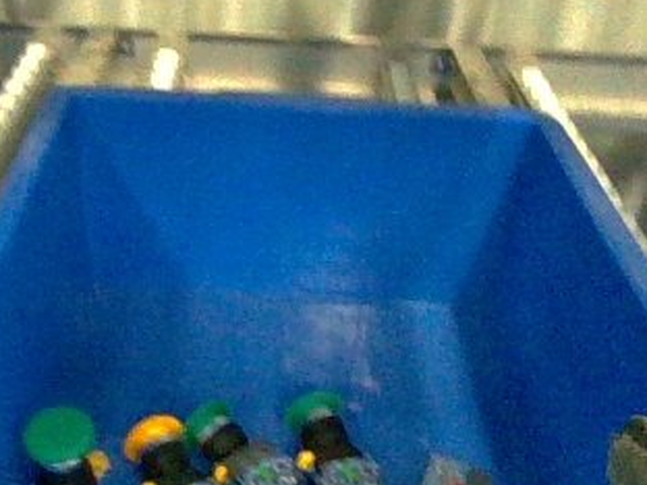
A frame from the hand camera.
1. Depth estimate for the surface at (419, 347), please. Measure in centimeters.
65.8
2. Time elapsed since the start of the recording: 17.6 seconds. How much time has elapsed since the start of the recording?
The elapsed time is 17.6 seconds.
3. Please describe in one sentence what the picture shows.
The picture shows the inside of a deep blue bin with several dark objects bearing round green and orange-yellow caps near the bottom edge of the view, and metallic structures in the background.
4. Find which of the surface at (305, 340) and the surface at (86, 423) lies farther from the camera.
surface at (305, 340)
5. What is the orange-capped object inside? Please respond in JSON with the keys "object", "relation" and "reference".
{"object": "orange-capped object", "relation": "in", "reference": "blue bin"}
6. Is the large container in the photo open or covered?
The container is open.
